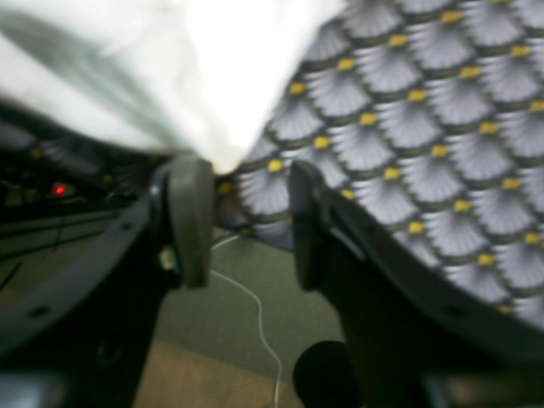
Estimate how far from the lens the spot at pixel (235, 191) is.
Roughly 15.6 cm.
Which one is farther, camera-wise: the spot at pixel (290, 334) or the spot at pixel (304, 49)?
The farther one is the spot at pixel (290, 334).
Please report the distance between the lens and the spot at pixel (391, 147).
16.2 cm.
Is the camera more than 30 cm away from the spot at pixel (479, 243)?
Nope
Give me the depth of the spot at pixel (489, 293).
Close to 16.9 cm.
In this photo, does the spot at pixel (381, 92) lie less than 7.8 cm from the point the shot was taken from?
Nope
